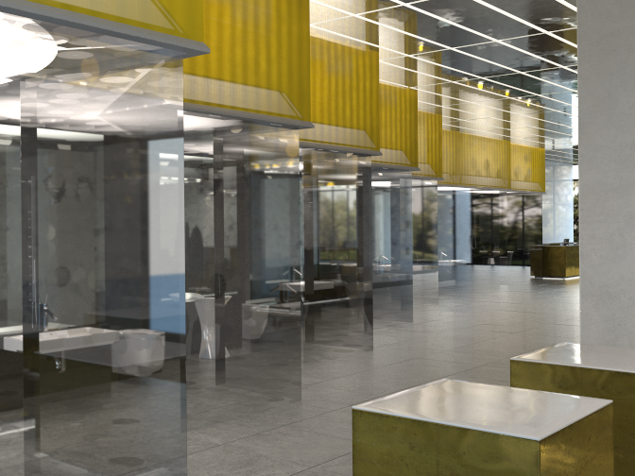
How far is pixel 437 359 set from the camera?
51.8 ft

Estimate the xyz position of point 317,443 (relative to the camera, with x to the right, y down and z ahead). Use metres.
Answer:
(-0.05, 2.33, 9.43)

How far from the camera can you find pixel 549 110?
26594 millimetres

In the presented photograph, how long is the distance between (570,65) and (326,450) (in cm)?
1289

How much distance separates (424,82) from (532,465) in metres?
15.9

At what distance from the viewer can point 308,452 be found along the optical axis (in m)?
9.01

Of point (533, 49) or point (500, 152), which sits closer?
point (533, 49)

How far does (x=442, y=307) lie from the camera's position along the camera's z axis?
25.8m

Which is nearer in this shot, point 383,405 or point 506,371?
point 383,405

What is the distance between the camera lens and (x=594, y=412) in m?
6.34

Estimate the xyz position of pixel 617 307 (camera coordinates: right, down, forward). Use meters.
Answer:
(3.57, 0.85, 11.14)

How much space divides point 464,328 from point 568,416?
14767 mm

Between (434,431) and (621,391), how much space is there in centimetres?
301

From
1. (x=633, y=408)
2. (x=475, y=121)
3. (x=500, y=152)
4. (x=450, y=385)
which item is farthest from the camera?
(x=500, y=152)

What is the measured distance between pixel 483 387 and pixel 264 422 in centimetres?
398

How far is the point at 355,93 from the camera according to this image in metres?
15.9

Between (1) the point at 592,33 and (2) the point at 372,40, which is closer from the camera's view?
(1) the point at 592,33

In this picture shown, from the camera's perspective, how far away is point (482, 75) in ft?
64.9

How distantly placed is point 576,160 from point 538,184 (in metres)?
9.16

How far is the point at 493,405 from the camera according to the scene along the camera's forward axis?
633 centimetres

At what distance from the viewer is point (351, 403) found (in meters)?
11.6

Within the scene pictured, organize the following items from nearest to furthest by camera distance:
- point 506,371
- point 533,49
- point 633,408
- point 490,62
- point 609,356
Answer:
point 633,408 < point 609,356 < point 506,371 < point 533,49 < point 490,62

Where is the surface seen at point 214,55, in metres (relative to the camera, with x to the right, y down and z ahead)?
(-1.25, -2.25, 9.90)
